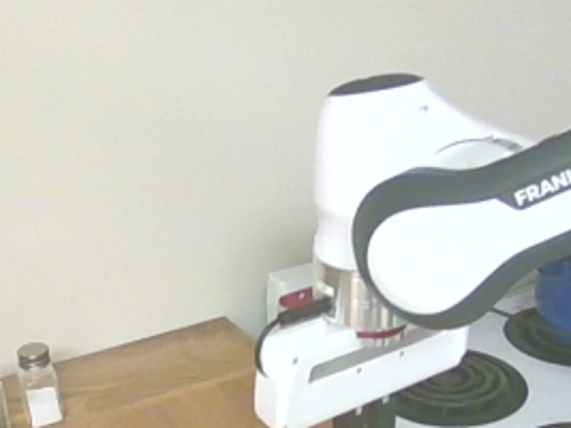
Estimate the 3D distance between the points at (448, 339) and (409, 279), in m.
0.235
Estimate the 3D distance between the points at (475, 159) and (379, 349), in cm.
20.0
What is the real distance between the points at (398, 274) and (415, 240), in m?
0.024
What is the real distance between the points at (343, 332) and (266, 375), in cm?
6.6
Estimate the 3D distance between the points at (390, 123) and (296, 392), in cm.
20.7
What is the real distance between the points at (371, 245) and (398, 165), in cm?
10.1
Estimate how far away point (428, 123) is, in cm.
57.7
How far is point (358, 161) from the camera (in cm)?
58.6
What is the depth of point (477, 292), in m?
0.489
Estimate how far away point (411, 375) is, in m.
0.707
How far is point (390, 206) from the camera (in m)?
0.499
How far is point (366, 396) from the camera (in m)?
0.684
